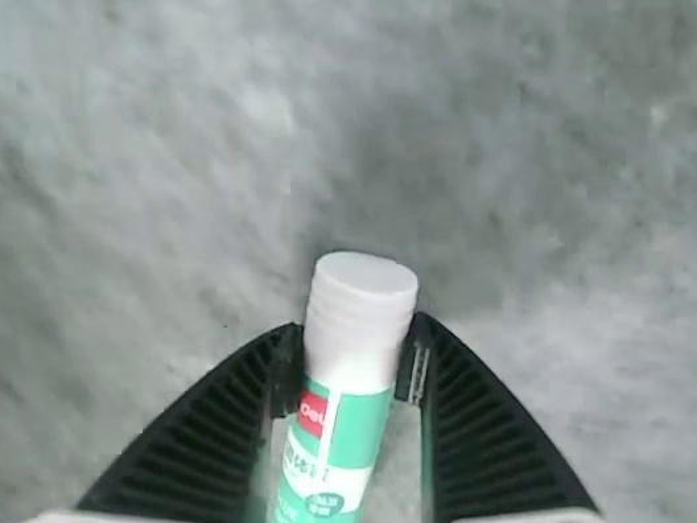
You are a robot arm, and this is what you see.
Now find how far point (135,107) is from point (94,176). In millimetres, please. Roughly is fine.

17 mm

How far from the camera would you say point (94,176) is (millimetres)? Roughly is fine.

115 mm

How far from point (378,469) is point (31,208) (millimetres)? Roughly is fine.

100 mm

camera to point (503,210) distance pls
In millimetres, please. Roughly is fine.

114 mm

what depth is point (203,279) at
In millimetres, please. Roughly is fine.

126 mm

